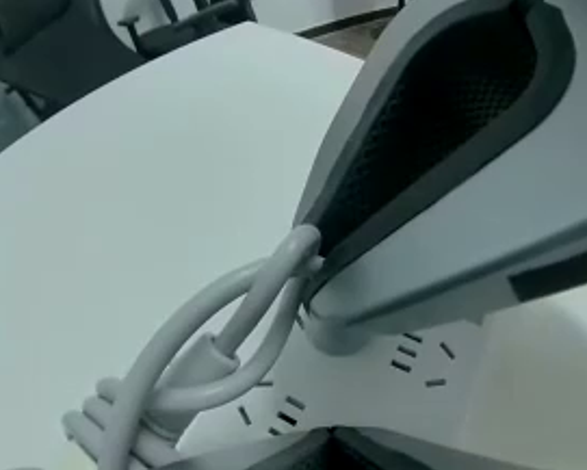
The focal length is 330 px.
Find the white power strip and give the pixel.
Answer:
(427, 356)

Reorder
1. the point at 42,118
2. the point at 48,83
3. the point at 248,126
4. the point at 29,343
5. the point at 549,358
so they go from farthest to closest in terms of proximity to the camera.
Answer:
the point at 42,118, the point at 48,83, the point at 248,126, the point at 29,343, the point at 549,358

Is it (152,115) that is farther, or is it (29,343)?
(152,115)

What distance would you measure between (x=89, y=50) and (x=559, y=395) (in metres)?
1.358

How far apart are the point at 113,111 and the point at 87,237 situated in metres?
0.195

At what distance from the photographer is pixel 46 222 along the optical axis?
250 millimetres

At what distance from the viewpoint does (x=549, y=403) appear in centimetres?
11.6

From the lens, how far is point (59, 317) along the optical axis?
0.188m

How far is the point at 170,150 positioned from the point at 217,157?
51 mm

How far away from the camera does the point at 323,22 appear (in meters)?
2.286

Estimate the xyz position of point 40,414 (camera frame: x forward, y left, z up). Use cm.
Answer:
(14.8, 14.9, -9.9)

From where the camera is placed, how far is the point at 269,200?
222 mm

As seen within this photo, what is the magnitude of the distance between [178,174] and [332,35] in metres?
2.577

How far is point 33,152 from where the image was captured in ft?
1.099

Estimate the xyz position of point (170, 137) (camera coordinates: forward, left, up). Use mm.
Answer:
(290, 113, 90)

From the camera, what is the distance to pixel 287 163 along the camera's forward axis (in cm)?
24.2

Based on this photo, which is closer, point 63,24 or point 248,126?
point 248,126

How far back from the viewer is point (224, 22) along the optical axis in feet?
5.059
